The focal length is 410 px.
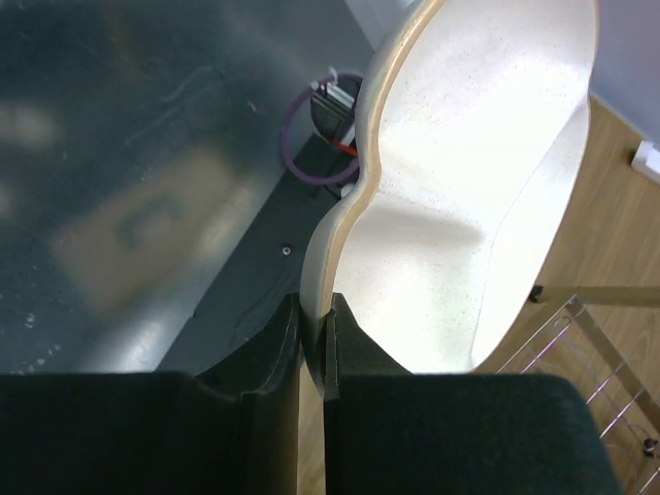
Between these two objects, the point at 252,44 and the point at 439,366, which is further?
the point at 252,44

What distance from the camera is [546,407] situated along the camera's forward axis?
3.2cm

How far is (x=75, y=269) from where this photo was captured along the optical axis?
403 millimetres

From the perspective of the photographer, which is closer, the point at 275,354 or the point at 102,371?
the point at 275,354

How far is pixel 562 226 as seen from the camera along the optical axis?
0.538 metres

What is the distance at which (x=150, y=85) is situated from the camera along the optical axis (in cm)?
43.8

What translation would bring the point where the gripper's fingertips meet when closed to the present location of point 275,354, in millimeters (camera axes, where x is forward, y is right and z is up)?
(-61, -6, -3)

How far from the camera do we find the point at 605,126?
1.877 feet

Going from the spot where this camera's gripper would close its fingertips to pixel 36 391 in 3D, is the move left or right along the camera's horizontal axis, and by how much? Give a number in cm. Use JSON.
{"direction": "left", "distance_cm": 1.8}

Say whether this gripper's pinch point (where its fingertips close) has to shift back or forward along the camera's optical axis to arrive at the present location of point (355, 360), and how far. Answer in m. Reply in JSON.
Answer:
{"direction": "back", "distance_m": 0.065}

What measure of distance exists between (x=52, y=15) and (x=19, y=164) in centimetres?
16.5

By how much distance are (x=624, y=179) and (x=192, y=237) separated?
23.16 inches

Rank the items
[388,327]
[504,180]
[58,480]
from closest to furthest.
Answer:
[58,480] → [388,327] → [504,180]

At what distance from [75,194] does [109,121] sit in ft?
0.280

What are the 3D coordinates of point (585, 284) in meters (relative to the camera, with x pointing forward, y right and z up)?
(0.538, 0.338, -0.046)

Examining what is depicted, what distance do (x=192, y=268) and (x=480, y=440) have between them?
1.409ft

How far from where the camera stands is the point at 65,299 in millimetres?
398

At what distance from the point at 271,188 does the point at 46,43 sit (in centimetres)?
27.6

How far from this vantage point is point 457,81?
0.518 ft

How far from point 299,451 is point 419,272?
125 mm

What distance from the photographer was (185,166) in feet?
1.435

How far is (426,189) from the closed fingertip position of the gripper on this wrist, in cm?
7.1

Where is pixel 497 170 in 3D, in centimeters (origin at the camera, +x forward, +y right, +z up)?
(19.7, 8.0, 3.9)

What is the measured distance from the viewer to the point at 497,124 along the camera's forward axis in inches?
7.19

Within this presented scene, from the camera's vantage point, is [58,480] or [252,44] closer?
[58,480]

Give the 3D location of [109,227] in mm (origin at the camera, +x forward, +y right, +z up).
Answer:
(415, -230, 23)

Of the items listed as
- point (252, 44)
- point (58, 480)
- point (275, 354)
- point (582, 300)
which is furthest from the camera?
point (252, 44)
